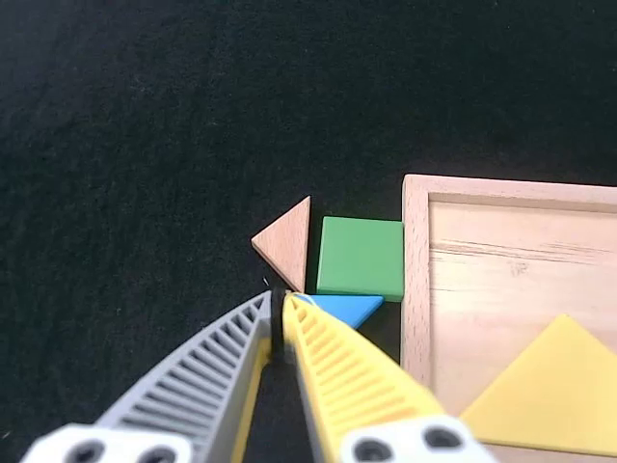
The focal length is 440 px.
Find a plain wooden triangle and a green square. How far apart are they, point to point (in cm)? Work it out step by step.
Plain wooden triangle: at (287, 250), depth ≈ 19.0 cm
Green square: at (361, 256), depth ≈ 18.6 cm
Offset across the image ≈ 3.1 cm
Depth offset = 19.0 - 18.6 = 0.4 cm
Straight-line distance = √(offset across the image² + depth offset²) = √(3.1² + 0.4²) = 3.1 cm
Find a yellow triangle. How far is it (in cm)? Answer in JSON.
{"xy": [550, 387], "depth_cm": 16.0}
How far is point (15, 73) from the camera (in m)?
0.258
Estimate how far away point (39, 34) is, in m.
0.275
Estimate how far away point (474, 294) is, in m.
0.181
